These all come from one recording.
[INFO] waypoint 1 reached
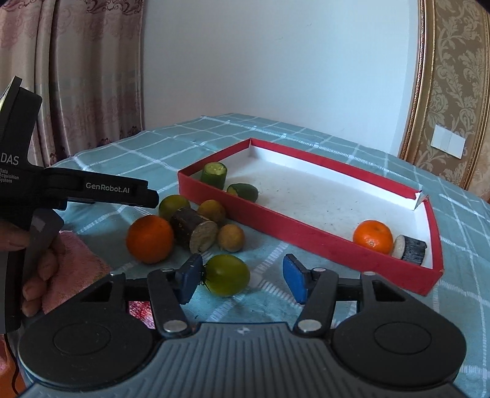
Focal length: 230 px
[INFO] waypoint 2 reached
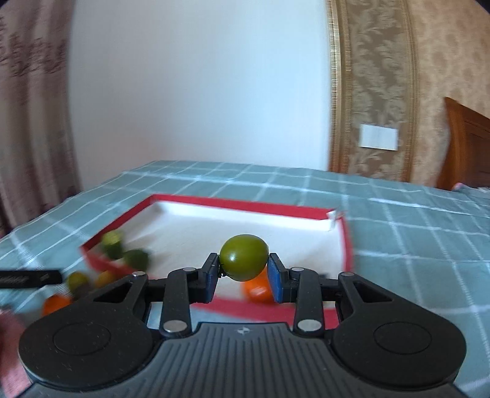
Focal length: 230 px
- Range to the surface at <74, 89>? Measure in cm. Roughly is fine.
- 82 cm.
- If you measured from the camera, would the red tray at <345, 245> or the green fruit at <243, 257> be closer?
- The green fruit.
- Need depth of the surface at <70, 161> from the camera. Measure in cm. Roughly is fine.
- 93 cm.
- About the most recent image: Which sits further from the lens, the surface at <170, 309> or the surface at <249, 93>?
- The surface at <249, 93>.
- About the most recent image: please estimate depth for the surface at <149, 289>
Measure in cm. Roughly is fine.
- 8 cm.
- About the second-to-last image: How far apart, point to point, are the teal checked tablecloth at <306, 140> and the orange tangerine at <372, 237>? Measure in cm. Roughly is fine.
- 40 cm.
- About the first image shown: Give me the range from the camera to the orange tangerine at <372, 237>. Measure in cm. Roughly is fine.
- 20 cm.
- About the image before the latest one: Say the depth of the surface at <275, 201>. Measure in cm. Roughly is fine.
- 29 cm.
